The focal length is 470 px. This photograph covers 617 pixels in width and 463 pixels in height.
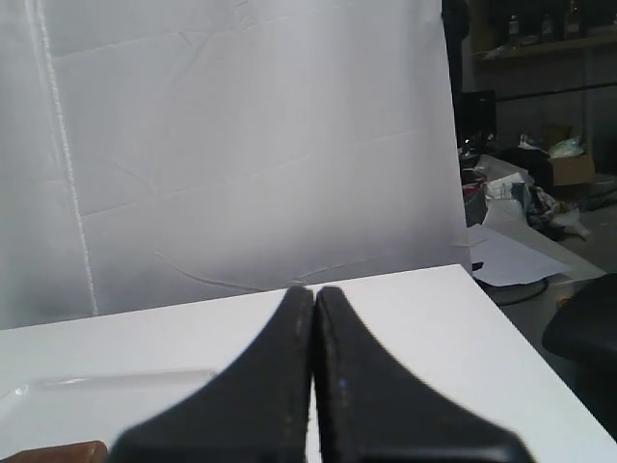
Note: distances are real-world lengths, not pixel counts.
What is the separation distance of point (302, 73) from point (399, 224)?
30.0 centimetres

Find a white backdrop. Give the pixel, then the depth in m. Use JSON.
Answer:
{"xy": [242, 144], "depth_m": 0.780}

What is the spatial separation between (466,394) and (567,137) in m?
3.465

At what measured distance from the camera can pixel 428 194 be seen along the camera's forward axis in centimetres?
80.4

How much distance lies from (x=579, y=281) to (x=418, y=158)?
1.439ft

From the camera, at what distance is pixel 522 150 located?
10.777 ft

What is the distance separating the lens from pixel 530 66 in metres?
3.364

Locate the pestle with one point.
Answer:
(58, 452)

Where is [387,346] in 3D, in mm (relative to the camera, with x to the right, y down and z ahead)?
(91, 155, 547)

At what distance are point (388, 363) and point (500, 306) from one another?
92.6cm

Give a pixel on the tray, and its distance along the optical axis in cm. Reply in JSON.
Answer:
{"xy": [117, 387], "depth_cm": 54.3}

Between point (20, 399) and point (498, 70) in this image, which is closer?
point (20, 399)

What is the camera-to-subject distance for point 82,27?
71.7 cm

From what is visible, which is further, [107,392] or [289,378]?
[107,392]

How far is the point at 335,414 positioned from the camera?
65 millimetres

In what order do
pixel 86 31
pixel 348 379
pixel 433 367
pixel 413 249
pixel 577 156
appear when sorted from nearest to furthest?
pixel 348 379 < pixel 433 367 < pixel 86 31 < pixel 413 249 < pixel 577 156

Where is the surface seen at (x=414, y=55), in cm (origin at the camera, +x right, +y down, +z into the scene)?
(16.4, -24.2, 73.9)

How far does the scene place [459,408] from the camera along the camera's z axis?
0.066 m

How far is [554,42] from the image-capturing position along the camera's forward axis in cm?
329.5

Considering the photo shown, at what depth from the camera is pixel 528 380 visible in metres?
0.459
